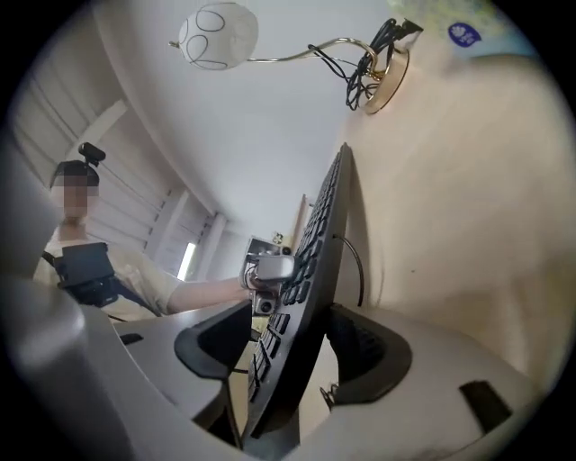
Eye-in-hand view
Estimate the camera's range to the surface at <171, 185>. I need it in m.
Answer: 1.80 meters.
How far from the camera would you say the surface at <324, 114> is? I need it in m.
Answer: 0.77 meters.
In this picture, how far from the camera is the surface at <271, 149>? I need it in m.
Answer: 1.15 meters.
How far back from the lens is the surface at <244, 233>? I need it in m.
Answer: 3.47 meters.
